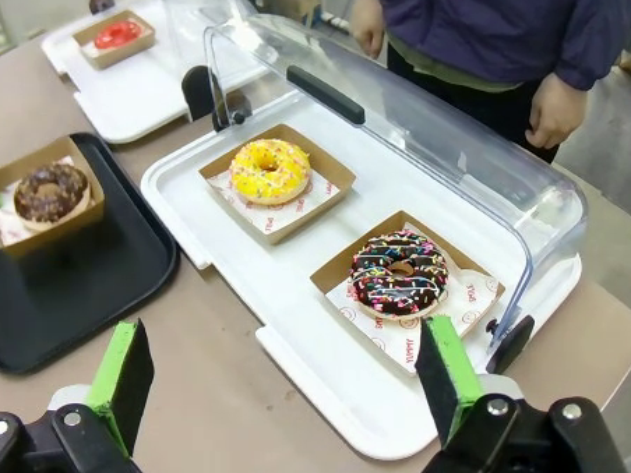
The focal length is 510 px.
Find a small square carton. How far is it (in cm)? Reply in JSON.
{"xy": [323, 163], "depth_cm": 60.5}
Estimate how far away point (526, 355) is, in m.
0.432
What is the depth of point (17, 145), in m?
0.720
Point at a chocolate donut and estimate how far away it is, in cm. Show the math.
Position in the image: (397, 272)
Opposite edges: (354, 287), (444, 263)
Size in pixels = √((444 − 354)² + (287 − 263)²) = 93 px
Actual size ≈ 9.0 cm
Depth = focal length × actual size ÷ size in pixels = 510 × 9.0 ÷ 93 = 49.4 cm
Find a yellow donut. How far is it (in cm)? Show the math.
Position in the image: (270, 168)
Opposite edges: (231, 172), (309, 172)
Size in pixels = 309 − 231 = 78 px
Actual size ≈ 9.1 cm
Depth = focal length × actual size ÷ size in pixels = 510 × 9.1 ÷ 78 = 59.5 cm
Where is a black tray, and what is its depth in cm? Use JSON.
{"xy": [41, 303], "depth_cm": 50.6}
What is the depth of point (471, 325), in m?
0.435
